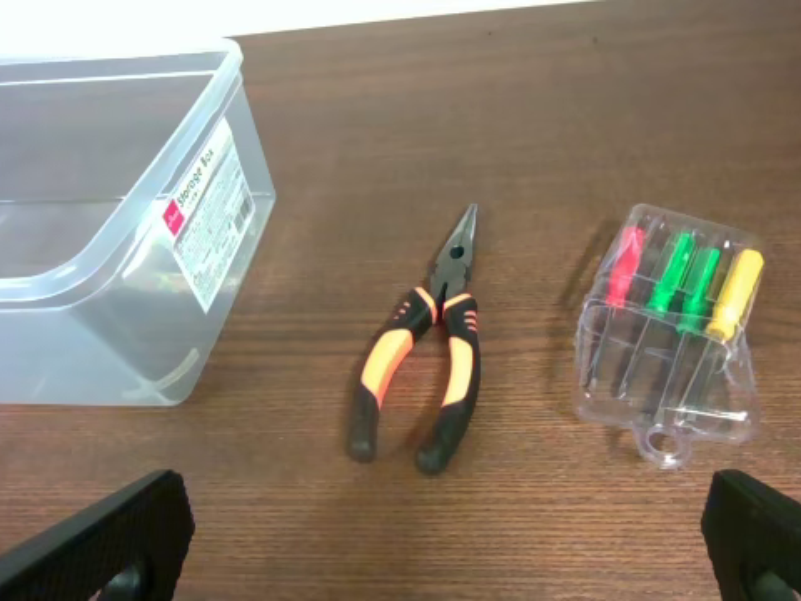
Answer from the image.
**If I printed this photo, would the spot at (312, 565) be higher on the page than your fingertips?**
no

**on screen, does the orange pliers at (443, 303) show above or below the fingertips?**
above

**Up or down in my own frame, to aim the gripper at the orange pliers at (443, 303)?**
down

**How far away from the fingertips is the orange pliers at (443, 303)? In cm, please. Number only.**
18.5

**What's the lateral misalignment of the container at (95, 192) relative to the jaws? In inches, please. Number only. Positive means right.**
-9.8

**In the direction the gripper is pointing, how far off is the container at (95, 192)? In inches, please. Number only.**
12.0

